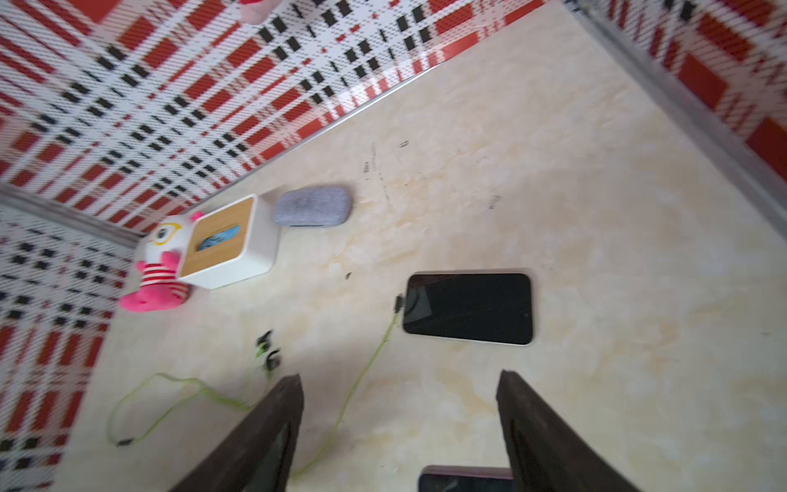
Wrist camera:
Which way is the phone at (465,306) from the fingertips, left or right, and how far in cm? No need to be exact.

right 8

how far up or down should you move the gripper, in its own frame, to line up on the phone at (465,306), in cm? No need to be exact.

down 11

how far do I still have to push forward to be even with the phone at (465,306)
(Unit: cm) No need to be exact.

19

